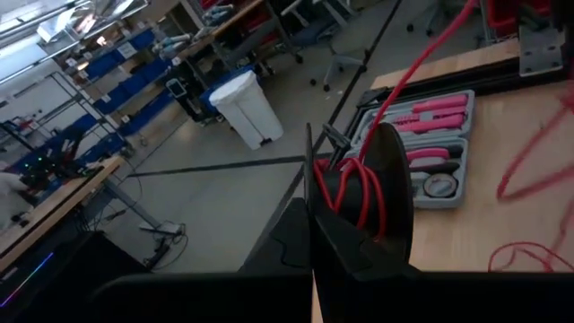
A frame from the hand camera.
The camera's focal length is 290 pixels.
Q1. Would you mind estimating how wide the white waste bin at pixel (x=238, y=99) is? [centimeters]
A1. 38

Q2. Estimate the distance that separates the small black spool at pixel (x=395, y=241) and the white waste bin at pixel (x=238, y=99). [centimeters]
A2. 240

